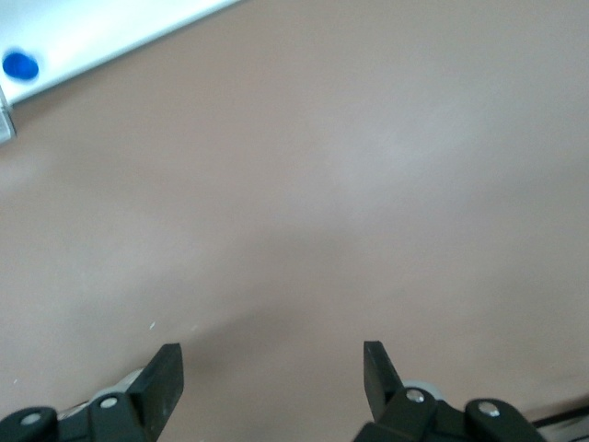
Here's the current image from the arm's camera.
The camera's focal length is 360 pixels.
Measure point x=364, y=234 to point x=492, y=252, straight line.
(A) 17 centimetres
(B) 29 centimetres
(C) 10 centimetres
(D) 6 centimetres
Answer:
A
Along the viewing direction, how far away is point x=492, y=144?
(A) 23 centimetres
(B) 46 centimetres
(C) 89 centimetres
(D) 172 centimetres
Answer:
B
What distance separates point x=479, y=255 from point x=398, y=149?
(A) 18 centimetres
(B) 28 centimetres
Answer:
A
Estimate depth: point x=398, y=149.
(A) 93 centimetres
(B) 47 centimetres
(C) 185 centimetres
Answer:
B
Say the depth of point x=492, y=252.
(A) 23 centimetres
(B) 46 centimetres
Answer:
B
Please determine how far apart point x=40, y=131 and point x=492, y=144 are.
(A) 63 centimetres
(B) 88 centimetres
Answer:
A
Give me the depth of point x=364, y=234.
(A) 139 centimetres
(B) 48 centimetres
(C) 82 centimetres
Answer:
B
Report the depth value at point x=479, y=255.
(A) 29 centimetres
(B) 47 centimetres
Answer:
B
